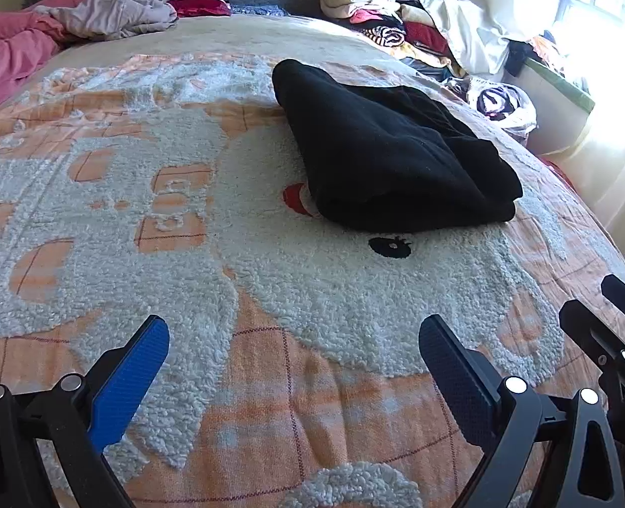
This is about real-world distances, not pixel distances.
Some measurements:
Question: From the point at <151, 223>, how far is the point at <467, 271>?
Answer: They're about 0.224 m apart.

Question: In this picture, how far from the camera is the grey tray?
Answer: I can't tell, because I don't see any grey tray.

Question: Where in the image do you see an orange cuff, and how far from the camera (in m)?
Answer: I can't answer that: there isn't an orange cuff in the photo.

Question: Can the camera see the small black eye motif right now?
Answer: Yes

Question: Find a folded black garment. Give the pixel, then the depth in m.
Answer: <393, 151>, 0.195 m

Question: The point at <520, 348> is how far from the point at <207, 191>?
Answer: Somewhere around 0.255 m.

